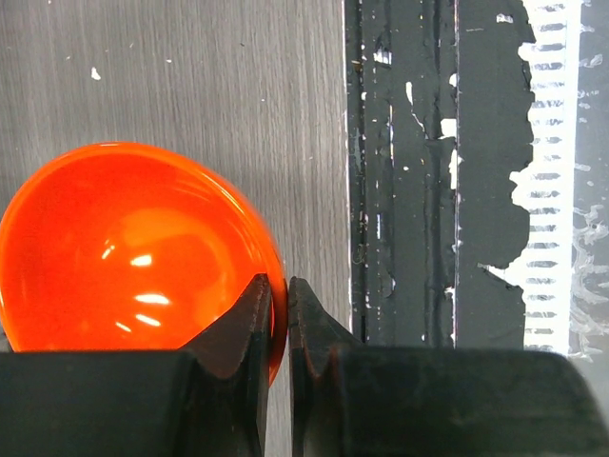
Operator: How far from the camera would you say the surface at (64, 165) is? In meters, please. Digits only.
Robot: 0.131
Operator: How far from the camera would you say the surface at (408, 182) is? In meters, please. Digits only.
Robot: 0.275
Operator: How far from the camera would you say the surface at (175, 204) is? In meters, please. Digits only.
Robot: 0.156
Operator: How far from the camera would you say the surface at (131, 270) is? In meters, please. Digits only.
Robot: 0.167
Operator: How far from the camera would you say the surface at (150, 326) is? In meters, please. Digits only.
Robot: 0.170
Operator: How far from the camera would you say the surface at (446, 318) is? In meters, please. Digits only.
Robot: 0.280
